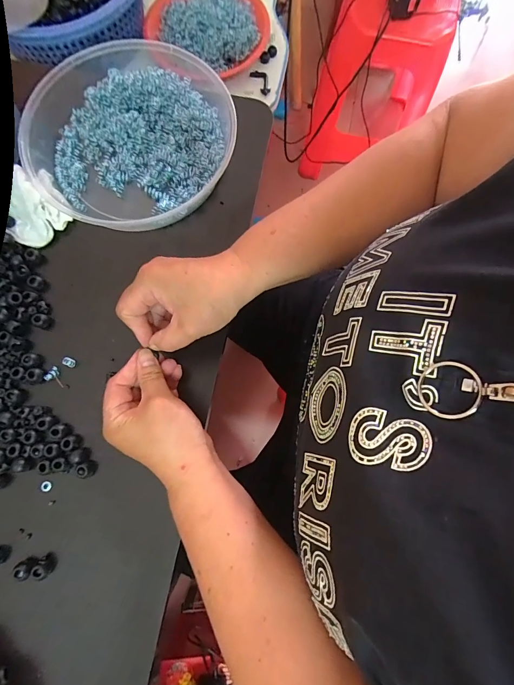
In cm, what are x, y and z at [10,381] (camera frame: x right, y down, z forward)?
(-24.8, 3.9, 34.0)

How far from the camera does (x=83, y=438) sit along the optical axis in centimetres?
34.2

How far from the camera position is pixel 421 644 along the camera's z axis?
0.454 ft

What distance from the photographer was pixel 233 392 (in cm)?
106.4

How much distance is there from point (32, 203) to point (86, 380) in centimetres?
19.1

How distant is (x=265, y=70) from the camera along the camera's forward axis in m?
0.539

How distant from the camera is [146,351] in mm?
303

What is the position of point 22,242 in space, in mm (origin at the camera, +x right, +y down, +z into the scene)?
(-258, -110, 372)

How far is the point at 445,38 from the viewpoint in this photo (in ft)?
2.602

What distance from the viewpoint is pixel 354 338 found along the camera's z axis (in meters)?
0.211

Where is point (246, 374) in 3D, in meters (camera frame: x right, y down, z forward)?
(-0.033, 0.100, 1.065)

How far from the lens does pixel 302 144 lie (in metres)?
1.204

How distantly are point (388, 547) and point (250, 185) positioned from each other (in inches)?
15.00

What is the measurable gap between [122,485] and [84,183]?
1.096 feet

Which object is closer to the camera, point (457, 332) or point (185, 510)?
point (457, 332)

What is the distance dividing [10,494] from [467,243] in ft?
1.426

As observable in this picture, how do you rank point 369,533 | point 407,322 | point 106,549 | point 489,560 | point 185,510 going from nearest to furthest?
point 489,560, point 369,533, point 407,322, point 185,510, point 106,549

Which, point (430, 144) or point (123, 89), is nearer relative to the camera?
point (430, 144)

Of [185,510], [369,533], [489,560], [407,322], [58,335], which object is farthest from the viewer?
[58,335]

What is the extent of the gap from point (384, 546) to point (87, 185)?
439 millimetres

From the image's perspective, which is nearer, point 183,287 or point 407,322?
point 407,322

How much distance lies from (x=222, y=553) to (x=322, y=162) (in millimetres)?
1200

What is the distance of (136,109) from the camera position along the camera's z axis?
1.288 ft
